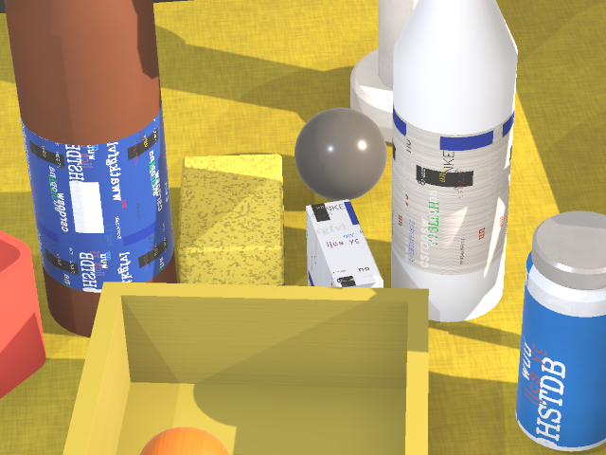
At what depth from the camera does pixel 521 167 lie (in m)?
1.29

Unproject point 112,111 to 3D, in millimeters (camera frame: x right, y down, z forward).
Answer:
(-114, -69, 1040)

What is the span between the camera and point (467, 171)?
107.6 cm

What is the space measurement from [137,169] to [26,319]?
0.392 feet

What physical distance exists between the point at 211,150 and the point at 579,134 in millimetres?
279

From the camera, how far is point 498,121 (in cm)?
106.5

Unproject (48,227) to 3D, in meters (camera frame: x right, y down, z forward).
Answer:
(-0.161, 0.000, 1.104)

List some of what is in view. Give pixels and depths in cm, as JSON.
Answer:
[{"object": "ball", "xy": [340, 154], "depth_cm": 121.4}, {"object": "jar", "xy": [564, 334], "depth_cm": 99.1}]

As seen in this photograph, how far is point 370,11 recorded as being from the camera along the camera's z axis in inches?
57.85

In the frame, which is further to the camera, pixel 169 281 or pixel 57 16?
pixel 169 281

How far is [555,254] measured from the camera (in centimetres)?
97.6

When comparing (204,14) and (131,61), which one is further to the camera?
(204,14)

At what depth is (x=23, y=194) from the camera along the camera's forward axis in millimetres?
1274

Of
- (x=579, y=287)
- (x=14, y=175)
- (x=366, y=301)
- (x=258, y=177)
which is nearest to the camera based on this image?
(x=579, y=287)

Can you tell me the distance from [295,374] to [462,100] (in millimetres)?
203

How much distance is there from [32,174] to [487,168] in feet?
0.93

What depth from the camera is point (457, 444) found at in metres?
1.06

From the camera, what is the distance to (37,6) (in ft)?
3.30
